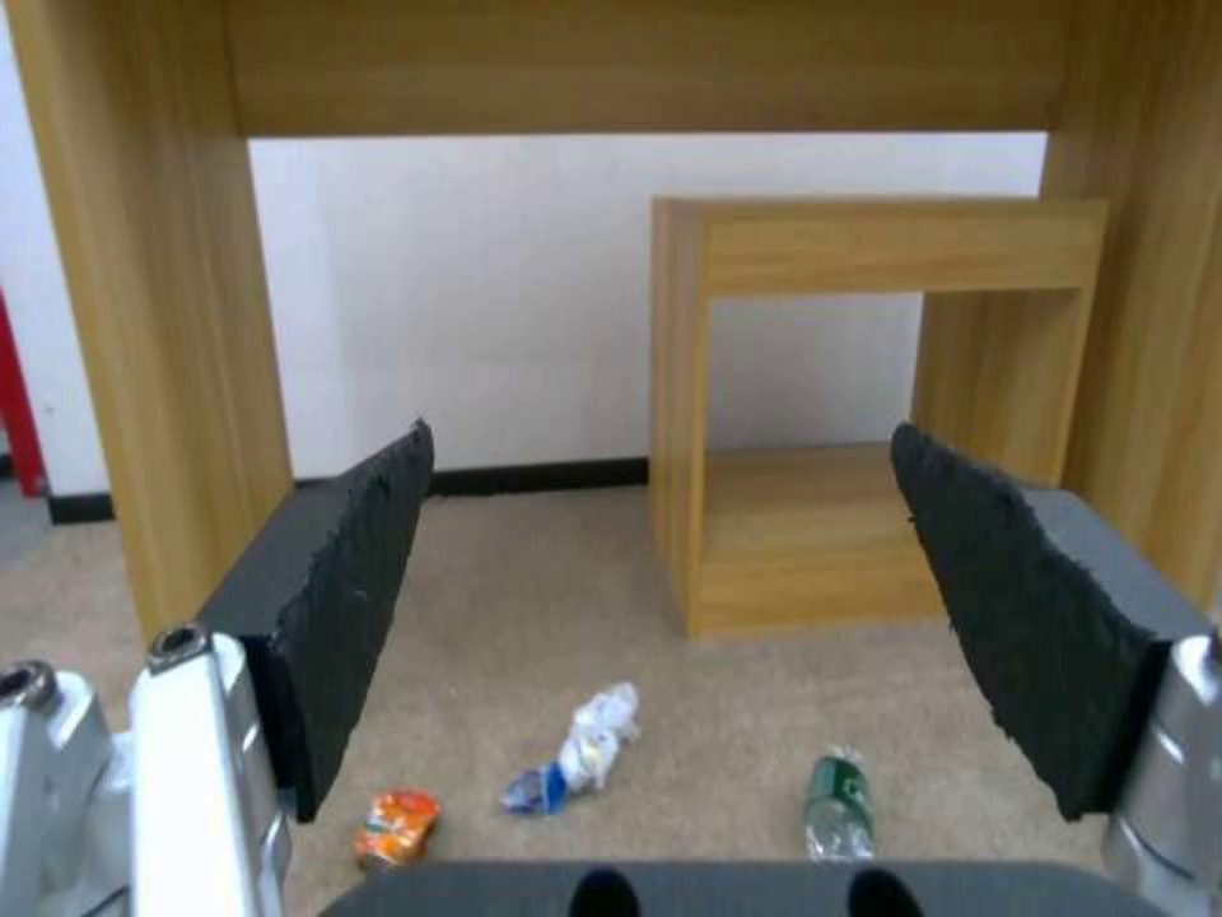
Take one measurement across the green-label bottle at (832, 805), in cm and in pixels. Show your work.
Real span ~ 6.5 cm
Edges: (803, 806), (869, 804)
Apparent span = sqrt((869 - 803)**2 + (806 - 804)**2) = 66 px
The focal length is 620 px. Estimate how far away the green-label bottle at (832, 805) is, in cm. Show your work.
Depth = focal length * real span / apparent span = 620 * 6.5 / 66 = 61.1 cm
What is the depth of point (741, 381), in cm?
131.9
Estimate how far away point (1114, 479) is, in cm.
90.5
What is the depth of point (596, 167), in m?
1.19
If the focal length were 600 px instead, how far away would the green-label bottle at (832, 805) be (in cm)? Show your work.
Depth = focal length * real span / apparent span = 600 * 6.5 / 66 = 59.1 cm
